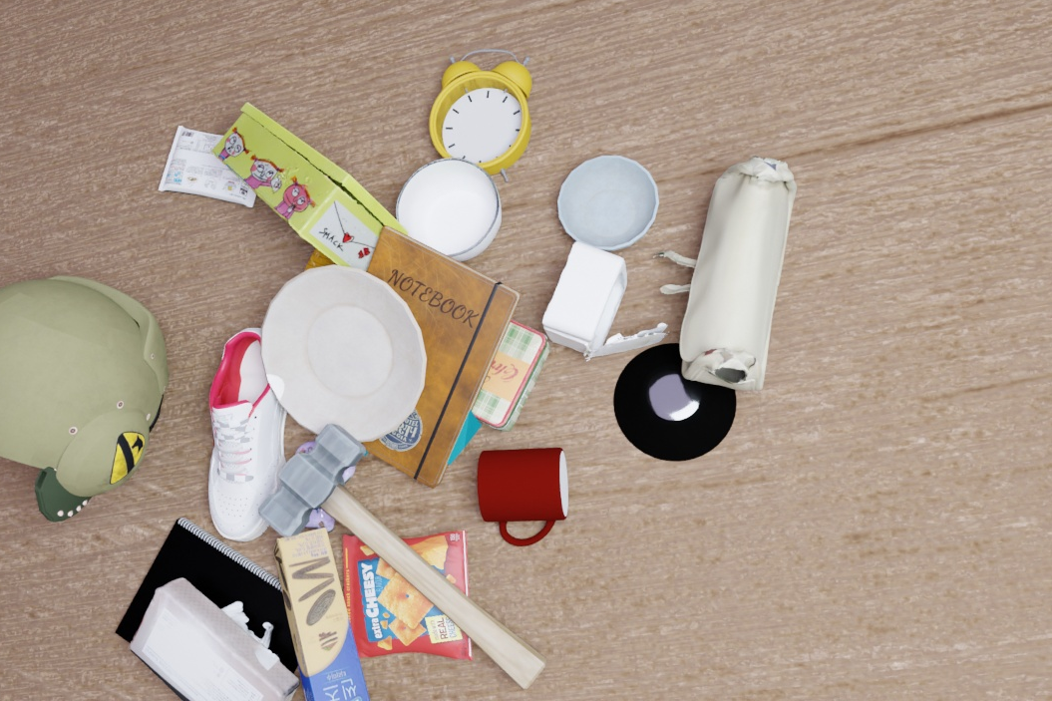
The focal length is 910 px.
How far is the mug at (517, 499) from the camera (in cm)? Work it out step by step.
Opposite edges: (522, 449), (522, 546)
Real size ~ 10.0 cm
Size in pixels = 546 - 449 = 97 px
Distance = focal length * real size / size in pixels = 910 * 10.0 / 97 = 93.8 cm
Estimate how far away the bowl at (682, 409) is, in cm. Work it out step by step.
Opposite edges: (623, 368), (718, 445)
Real size ~ 12.3 cm
Size in pixels = sqrt((718 - 623)**2 + (445 - 368)**2) = 122 px
Distance = focal length * real size / size in pixels = 910 * 12.3 / 122 = 91.7 cm
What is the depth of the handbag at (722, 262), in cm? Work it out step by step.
Opposite edges: (751, 158), (713, 385)
Real size ~ 22.0 cm
Size in pixels = sqrt((751 - 713)**2 + (385 - 158)**2) = 230 px
Distance = focal length * real size / size in pixels = 910 * 22.0 / 230 = 87.0 cm
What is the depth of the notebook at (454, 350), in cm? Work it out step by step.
Opposite edges: (454, 259), (370, 453)
Real size ~ 22.2 cm
Size in pixels = sqrt((454 - 370)**2 + (453 - 259)**2) = 211 px
Distance = focal length * real size / size in pixels = 910 * 22.2 / 211 = 95.7 cm
